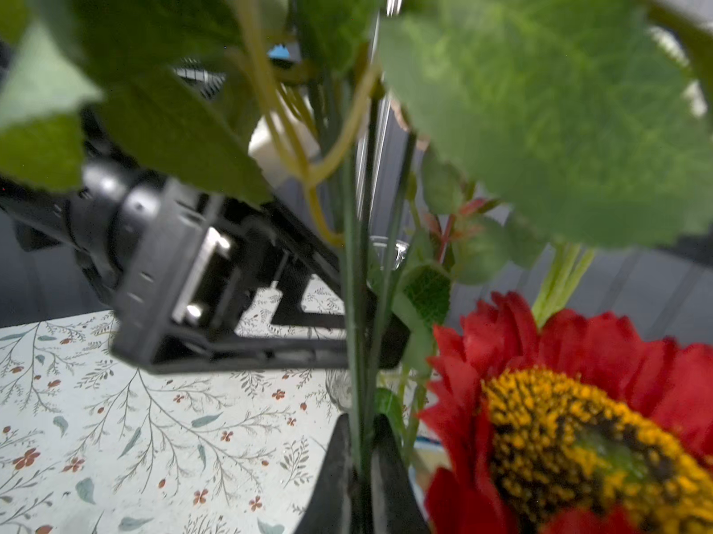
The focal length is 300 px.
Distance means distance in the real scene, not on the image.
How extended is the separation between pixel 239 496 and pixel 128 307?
1.004ft

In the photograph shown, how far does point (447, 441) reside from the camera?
0.087 metres

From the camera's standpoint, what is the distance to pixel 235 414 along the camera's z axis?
0.389 m

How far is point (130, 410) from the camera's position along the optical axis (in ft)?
1.226

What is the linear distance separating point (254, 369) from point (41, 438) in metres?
0.405

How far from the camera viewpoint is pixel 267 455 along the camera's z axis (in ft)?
1.153

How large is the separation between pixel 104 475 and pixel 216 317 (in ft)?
1.138

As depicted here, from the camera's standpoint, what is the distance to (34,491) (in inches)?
11.49

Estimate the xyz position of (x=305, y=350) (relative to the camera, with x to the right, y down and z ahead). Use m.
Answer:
(-0.017, 0.026, 0.102)

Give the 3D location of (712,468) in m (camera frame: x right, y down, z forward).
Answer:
(0.092, 0.048, 0.076)

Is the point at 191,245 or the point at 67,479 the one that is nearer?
the point at 191,245

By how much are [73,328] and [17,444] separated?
0.189 metres

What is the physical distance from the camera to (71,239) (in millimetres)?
144

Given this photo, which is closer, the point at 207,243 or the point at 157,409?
the point at 207,243

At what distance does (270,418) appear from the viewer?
0.393 m

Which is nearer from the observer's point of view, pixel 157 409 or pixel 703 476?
pixel 703 476

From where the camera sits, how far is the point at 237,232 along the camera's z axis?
96 mm
